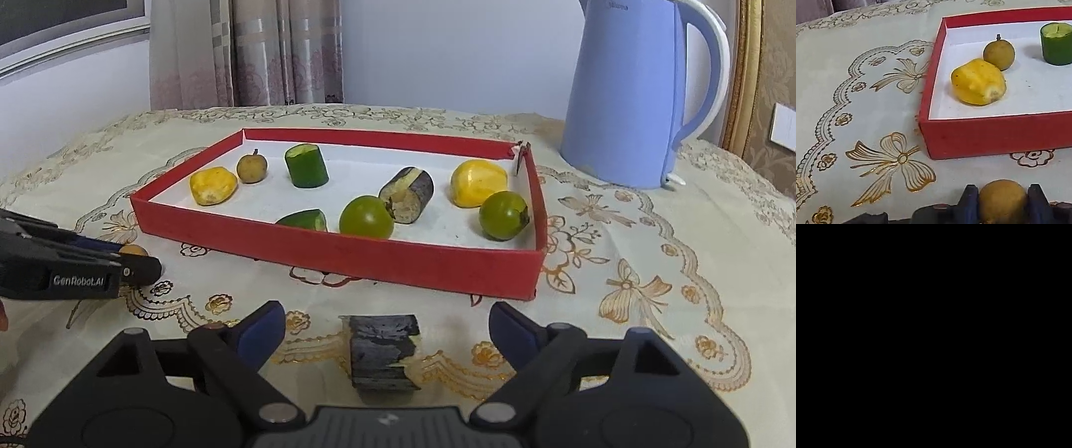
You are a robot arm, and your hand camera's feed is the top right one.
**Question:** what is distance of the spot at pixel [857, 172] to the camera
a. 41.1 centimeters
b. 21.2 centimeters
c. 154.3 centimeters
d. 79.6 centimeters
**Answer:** b. 21.2 centimeters

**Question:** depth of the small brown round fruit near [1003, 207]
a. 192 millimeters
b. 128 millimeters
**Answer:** b. 128 millimeters

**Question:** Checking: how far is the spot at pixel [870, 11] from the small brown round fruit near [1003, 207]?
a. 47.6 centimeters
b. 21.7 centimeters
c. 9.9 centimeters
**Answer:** a. 47.6 centimeters

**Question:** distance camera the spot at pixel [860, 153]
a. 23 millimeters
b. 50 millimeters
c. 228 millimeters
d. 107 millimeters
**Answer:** c. 228 millimeters

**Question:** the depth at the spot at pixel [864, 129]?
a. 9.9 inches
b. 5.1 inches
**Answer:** a. 9.9 inches

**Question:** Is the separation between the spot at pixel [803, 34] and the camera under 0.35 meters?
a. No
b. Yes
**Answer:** a. No

